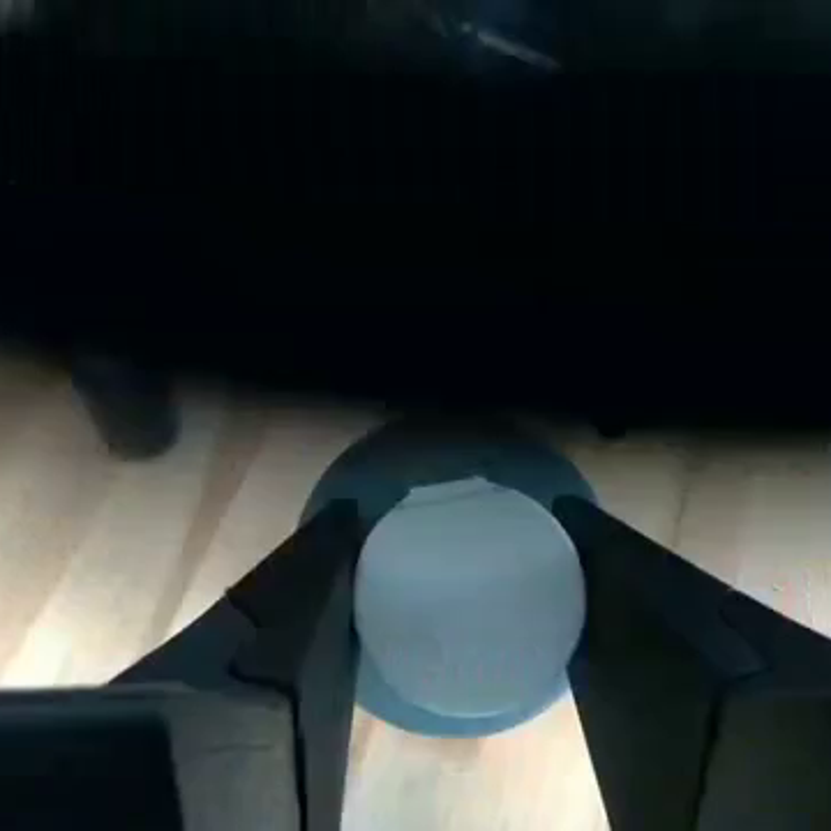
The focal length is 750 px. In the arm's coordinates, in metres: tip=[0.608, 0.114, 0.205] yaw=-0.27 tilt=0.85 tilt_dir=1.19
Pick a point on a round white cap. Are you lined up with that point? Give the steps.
Round white cap: at (472, 603)
Where the gripper would land, going straight down: (473, 537)
Error right in the image ≈ -0.005 m
Error up in the image ≈ -0.014 m
Image right, in the arm's axes = (cos(yaw), sin(yaw)) = (cos(-0.27), sin(-0.27)) = (0.964, -0.267)
Image up, in the arm's axes = (-sin(yaw), cos(yaw)) = (0.267, 0.964)
Move = error right × image right + error up × image up = -0.005 × (0.964, -0.267) + (-0.014) × (0.267, 0.964) = (-0.009, -0.012) m
Target = tip + move = (0.608, 0.114) + (-0.009, -0.012) = (0.599, 0.102) m
Distance to move = √((-0.009)² + (-0.012)²) = 0.015 m
Lined up (within 0.02 m)? 0.015 < 0.02, so yes
